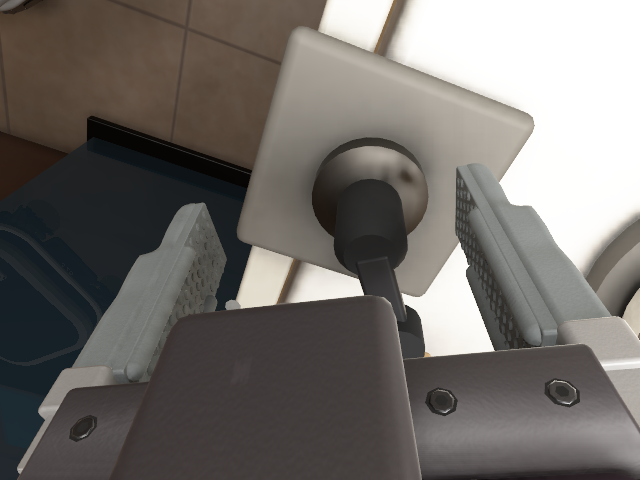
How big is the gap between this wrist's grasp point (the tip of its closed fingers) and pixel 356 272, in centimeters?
2.3

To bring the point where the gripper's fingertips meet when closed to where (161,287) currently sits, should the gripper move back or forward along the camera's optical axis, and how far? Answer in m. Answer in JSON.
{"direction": "back", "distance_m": 0.040}

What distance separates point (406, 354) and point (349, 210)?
0.065m

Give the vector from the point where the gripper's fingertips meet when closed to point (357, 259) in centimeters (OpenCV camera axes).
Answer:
(0.9, 1.6, -0.3)

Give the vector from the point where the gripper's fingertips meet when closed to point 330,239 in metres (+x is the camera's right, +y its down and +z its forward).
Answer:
(0.001, 0.009, 0.056)

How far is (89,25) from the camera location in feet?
3.302

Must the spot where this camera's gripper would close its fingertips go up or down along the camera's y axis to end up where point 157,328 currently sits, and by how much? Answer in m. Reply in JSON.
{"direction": "down", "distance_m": 0.032}

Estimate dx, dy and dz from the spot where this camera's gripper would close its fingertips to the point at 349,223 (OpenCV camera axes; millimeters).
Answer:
(6, 3, -5)

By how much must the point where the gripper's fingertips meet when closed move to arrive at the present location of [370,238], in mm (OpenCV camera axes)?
(14, 8, -9)

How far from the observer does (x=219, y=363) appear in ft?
0.167

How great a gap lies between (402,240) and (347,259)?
0.84 inches

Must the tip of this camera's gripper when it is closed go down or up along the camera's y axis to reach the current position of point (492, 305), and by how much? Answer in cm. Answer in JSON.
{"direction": "down", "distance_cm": 2.7}

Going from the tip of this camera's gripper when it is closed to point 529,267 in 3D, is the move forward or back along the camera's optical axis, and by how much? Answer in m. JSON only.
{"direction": "back", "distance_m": 0.060}

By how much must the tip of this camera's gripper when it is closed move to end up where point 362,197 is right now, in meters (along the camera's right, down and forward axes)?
(0.012, -0.008, 0.005)

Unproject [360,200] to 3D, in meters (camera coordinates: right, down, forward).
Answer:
(0.016, -0.015, 0.161)

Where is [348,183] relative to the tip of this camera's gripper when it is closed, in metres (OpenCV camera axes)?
(0.008, -0.015, 0.023)

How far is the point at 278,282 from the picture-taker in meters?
0.250

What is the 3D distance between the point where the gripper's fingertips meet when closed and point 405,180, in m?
0.041

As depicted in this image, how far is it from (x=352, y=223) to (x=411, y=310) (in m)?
0.052

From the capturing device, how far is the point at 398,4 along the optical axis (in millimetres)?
188
